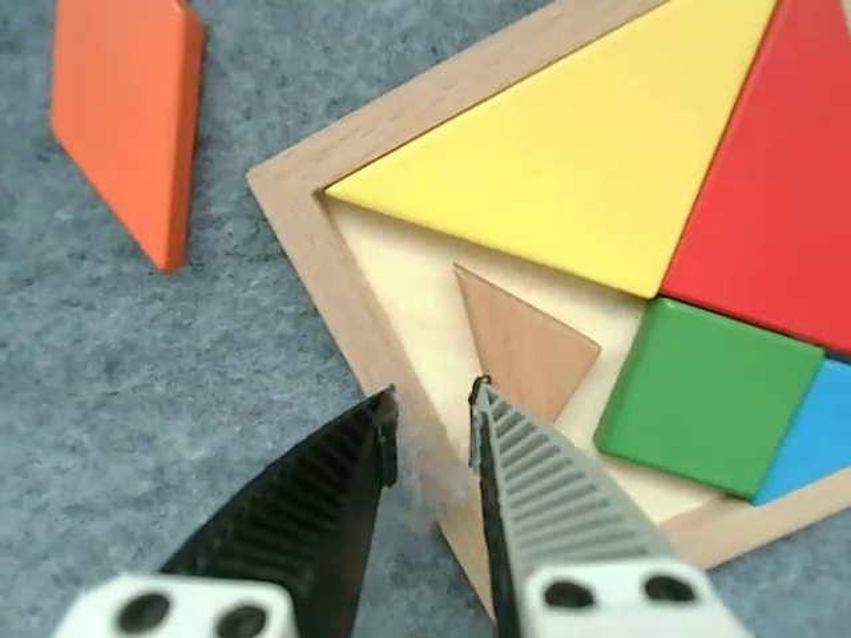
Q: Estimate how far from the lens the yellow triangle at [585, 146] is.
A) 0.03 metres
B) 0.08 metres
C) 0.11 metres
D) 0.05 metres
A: C) 0.11 metres
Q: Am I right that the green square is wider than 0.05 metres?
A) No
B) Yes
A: A) No
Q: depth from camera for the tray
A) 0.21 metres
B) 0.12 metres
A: B) 0.12 metres
